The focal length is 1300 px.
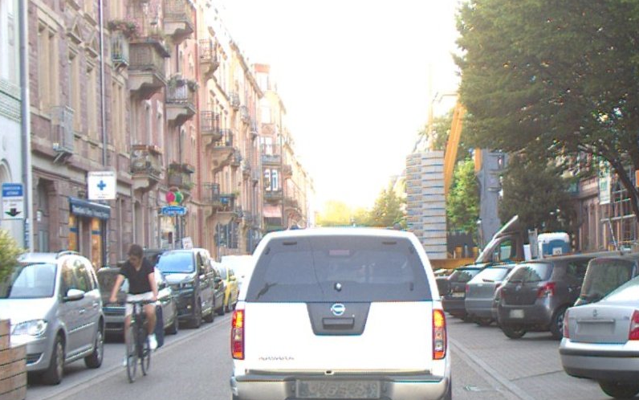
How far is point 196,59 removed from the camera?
220 feet

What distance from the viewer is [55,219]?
34095mm

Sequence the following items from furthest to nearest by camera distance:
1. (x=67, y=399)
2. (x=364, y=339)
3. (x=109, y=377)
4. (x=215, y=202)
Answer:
(x=215, y=202), (x=109, y=377), (x=67, y=399), (x=364, y=339)

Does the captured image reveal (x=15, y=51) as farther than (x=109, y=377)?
Yes

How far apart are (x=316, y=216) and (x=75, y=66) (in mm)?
28742

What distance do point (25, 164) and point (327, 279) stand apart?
2130 cm

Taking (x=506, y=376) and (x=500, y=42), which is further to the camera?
(x=500, y=42)

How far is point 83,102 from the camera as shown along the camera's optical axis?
3834cm

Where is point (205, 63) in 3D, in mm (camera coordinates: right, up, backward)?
(-5945, 6737, -68101)

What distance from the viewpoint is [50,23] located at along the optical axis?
3364 cm

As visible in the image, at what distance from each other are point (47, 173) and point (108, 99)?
30.0ft

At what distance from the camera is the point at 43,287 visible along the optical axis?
57.5 feet

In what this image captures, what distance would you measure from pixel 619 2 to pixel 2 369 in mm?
17253

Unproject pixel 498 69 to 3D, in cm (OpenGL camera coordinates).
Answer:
(470, 325, -3390)

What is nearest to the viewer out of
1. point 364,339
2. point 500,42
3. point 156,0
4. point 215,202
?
point 364,339

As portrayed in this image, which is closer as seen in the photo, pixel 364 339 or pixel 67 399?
pixel 364 339

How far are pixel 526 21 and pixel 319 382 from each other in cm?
1792

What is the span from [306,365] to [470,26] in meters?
24.4

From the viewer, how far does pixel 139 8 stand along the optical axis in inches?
1824

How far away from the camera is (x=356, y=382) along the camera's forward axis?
9970 mm

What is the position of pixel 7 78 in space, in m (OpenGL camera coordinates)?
(-7.17, 2.65, -30.22)

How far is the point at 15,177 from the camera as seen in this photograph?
1193 inches

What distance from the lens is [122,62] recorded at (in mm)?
42584
